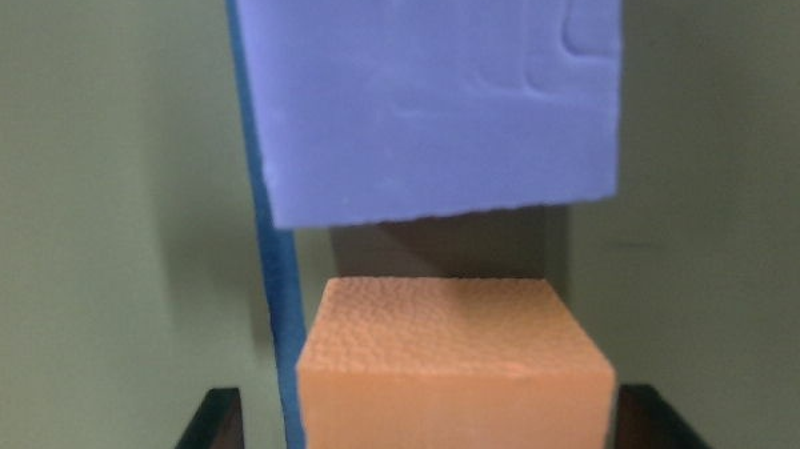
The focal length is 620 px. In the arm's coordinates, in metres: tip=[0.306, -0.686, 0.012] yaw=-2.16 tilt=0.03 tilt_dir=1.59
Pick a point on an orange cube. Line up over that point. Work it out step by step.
Orange cube: at (454, 424)
Going straight down, the gripper lands at: (428, 398)
Offset right in the picture ≈ 0.004 m
Offset up in the picture ≈ 0.014 m (measured parallel to the ground, though from here the point appears below the landing spot)
Picture right, in the arm's axes = (cos(yaw), sin(yaw)) = (cos(-2.16), sin(-2.16)) = (-0.556, -0.831)
Picture up, in the arm's axes = (-sin(yaw), cos(yaw)) = (0.831, -0.556)
Move = offset right * picture right + offset up * picture up = 0.004 * (-0.556, -0.831) + 0.014 * (0.831, -0.556) = (0.009, -0.011) m
Target = tip + move = (0.306, -0.686) + (0.009, -0.011) = (0.315, -0.697) m
Length of the move = sqrt(0.009^2 + (-0.011)^2) = 0.014 m
Already lined up (within 0.02 m)? 0.014 < 0.02, so yes
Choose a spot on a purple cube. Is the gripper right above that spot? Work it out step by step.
Purple cube: at (427, 77)
Going straight down, the gripper lands at: (428, 398)
Offset right in the picture ≈ -0.001 m
Offset up in the picture ≈ 0.077 m
Picture right, in the arm's axes = (cos(yaw), sin(yaw)) = (cos(-2.16), sin(-2.16)) = (-0.556, -0.831)
Picture up, in the arm's axes = (-sin(yaw), cos(yaw)) = (0.831, -0.556)
Move = offset right * picture right + offset up * picture up = -0.001 * (-0.556, -0.831) + 0.077 * (0.831, -0.556) = (0.065, -0.042) m
Target = tip + move = (0.306, -0.686) + (0.065, -0.042) = (0.371, -0.728) m
Length of the move = sqrt(0.065^2 + (-0.042)^2) = 0.077 m
Lined up (within 0.02 m)? 0.077 >= 0.02, so no
